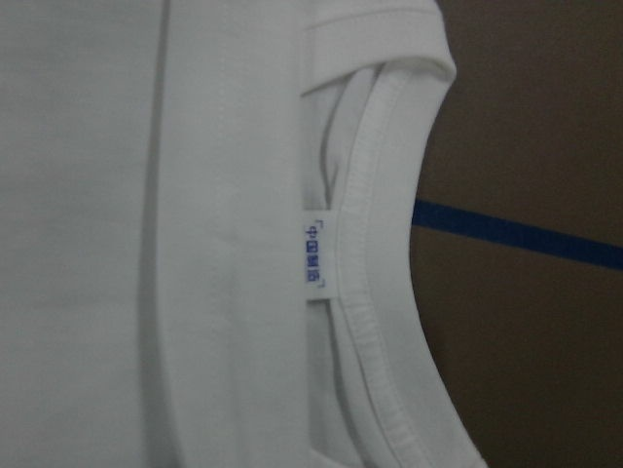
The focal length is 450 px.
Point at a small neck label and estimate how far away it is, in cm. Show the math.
Pixel: (318, 223)
Edge pixels: (319, 210), (321, 298)
Size in the image = sqrt((321 - 319)^2 + (298 - 210)^2) = 88 px
Actual size: about 2.9 cm
Depth = focal length * actual size / size in the image = 450 * 2.9 / 88 = 14.8 cm
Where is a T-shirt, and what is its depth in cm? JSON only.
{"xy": [210, 156], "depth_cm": 14.1}
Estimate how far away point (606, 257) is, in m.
0.191
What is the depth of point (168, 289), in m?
0.133
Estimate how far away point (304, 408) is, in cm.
14.5
